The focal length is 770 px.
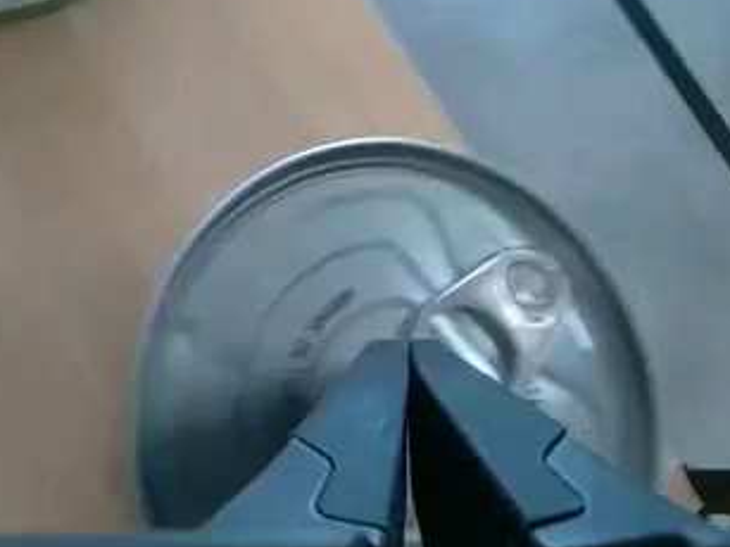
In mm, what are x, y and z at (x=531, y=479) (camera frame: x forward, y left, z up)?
(68, -14, -18)

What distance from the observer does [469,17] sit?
1.482m

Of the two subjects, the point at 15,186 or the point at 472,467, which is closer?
the point at 472,467

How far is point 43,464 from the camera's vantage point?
0.842ft

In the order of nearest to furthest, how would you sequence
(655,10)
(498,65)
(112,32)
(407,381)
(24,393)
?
1. (407,381)
2. (24,393)
3. (112,32)
4. (498,65)
5. (655,10)

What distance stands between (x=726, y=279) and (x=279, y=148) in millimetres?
1453

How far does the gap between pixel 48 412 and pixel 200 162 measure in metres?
0.108

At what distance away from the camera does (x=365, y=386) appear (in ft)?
0.291

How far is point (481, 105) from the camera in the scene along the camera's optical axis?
1.439 meters

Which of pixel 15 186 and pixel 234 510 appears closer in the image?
pixel 234 510

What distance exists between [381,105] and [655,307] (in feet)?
4.131

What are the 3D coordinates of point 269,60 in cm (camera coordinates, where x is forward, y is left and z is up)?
(32.4, 4.1, 9.0)

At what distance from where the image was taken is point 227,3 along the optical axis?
1.054 feet

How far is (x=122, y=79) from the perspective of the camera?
0.298m

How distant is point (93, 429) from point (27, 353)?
35 mm

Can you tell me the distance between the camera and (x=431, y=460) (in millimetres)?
88

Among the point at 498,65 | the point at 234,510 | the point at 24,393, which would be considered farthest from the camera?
the point at 498,65

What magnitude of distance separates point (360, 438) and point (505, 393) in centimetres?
2.0

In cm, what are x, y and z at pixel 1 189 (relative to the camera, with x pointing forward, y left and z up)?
(27.1, 13.0, 3.0)

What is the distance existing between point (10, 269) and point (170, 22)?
0.391 feet

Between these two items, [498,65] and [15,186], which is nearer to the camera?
[15,186]

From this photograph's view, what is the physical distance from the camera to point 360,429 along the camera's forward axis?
0.077 meters

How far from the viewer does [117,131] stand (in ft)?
0.959
